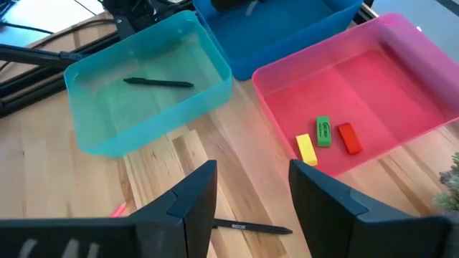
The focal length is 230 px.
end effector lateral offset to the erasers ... right by 130 mm
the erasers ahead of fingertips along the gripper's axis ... 231 mm
